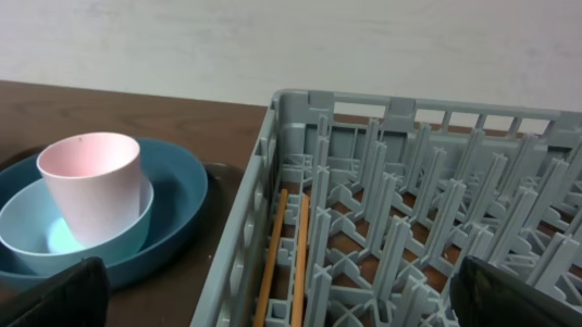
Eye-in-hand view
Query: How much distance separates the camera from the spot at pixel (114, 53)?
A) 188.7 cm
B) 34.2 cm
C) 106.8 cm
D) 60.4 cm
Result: D
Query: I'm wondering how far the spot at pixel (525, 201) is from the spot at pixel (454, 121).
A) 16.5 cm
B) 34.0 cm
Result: B
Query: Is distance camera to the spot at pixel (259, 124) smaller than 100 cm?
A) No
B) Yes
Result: B
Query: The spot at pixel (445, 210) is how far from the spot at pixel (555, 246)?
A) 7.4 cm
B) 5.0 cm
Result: A
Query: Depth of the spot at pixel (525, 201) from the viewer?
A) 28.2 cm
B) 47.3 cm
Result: A
